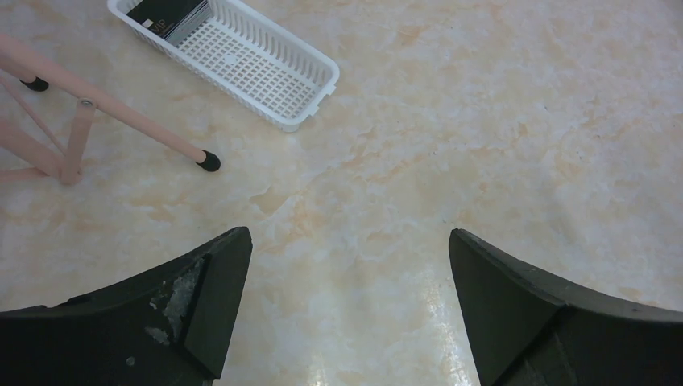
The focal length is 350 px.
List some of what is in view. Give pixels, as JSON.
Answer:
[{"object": "credit cards", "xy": [165, 14]}, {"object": "white mesh tray", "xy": [249, 68]}]

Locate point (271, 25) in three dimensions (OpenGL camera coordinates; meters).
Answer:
(-0.092, 0.202, -0.417)

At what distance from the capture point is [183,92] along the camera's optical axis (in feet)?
1.37

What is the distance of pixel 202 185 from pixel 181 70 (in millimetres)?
156

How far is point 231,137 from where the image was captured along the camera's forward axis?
406mm

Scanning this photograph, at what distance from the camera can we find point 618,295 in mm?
411

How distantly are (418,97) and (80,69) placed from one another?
0.42 meters

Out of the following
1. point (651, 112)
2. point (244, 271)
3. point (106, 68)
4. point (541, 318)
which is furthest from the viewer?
point (651, 112)

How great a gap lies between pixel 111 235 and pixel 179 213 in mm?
67

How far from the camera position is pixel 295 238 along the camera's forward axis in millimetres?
378

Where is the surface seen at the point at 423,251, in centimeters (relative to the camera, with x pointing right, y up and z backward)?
(8.6, -6.6, -39.4)

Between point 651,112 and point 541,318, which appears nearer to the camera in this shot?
point 541,318

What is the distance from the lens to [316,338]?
0.35 m

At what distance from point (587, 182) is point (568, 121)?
0.309 feet

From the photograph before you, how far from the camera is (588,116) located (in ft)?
1.63

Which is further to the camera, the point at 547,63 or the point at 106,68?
the point at 547,63

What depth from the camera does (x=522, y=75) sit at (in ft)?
1.66

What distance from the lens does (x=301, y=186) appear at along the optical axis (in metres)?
0.40
